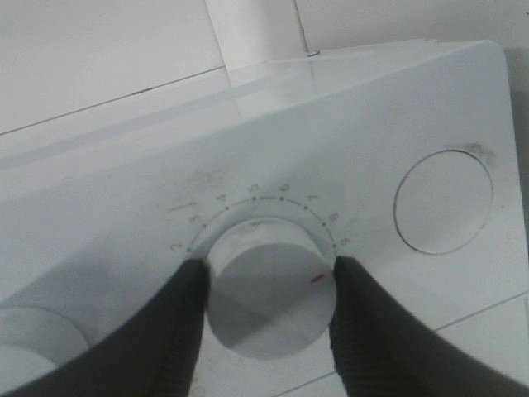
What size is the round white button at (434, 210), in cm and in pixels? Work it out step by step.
Real size: about 3.5 cm
Opposite edges: (404, 241), (482, 162)
Size in the image = sqrt((482 - 404)^2 + (241 - 162)^2) = 111 px
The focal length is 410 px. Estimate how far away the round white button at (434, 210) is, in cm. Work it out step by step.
Depth = focal length * real size / size in the image = 410 * 3.5 / 111 = 12.9 cm
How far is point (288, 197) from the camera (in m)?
0.12
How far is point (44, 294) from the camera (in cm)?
11.7
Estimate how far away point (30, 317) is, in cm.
11.2
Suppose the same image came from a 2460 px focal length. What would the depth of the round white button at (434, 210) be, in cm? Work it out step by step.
Depth = focal length * real size / size in the image = 2460 * 3.5 / 111 = 77.6 cm
